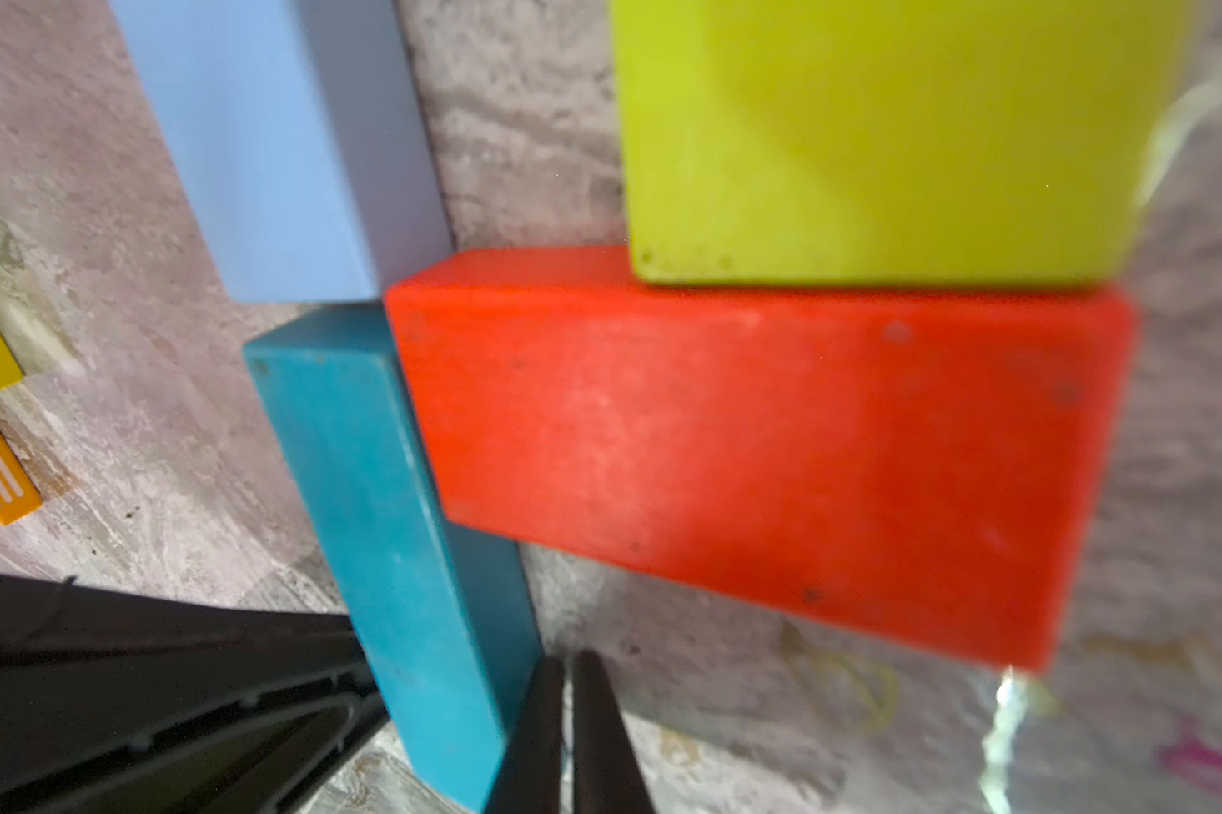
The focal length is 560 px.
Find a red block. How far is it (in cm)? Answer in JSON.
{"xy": [837, 456], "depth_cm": 4.3}
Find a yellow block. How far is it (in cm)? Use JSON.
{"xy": [897, 57], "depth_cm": 3.2}
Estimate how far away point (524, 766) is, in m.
0.07
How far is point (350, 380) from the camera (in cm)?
7.0
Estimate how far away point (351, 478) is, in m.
0.08
